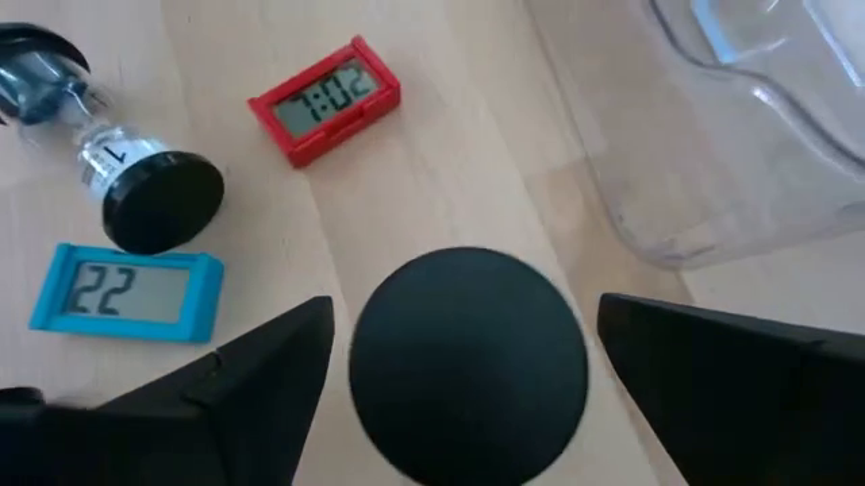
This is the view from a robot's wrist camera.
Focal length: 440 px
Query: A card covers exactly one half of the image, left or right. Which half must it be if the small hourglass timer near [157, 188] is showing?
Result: Right.
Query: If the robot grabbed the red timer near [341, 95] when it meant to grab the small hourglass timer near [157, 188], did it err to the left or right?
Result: Right.
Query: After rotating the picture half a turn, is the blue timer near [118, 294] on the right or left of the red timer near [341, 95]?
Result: Right.
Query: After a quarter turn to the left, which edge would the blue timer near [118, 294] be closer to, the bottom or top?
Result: Bottom.
